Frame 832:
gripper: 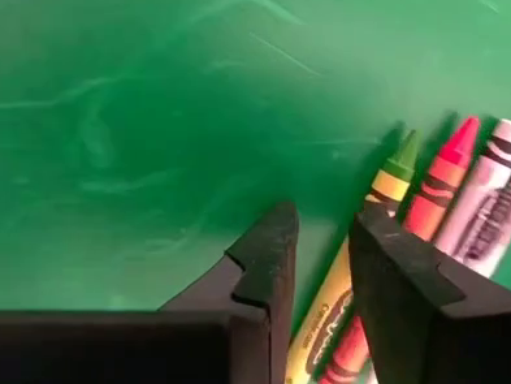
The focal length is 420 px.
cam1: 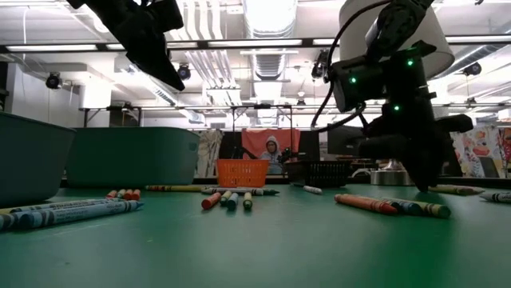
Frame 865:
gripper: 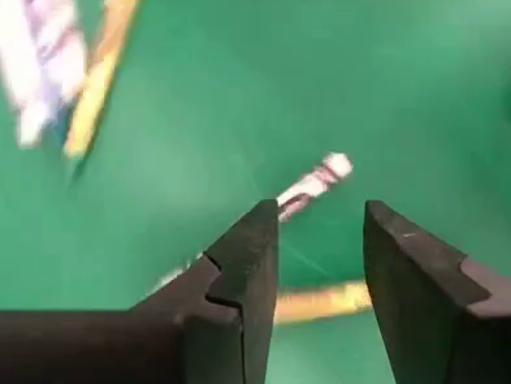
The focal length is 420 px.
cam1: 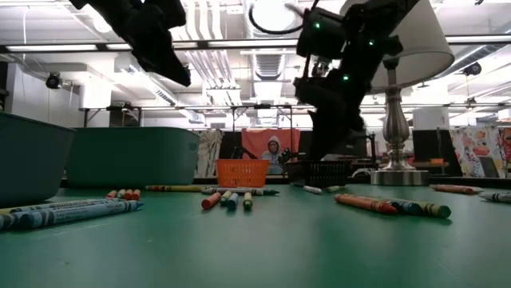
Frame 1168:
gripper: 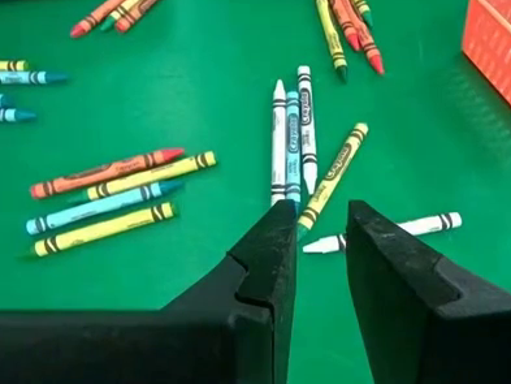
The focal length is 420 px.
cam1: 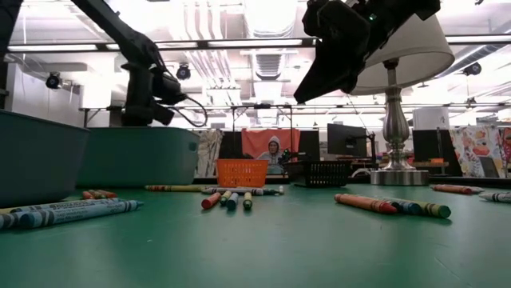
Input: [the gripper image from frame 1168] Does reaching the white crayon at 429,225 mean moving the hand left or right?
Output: Right!
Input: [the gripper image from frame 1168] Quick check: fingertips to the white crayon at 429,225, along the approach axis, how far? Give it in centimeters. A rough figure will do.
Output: 12 centimetres ahead.
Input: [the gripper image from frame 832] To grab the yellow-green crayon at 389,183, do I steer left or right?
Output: Right.
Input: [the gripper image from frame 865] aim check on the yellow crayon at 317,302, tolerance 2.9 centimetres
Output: No.
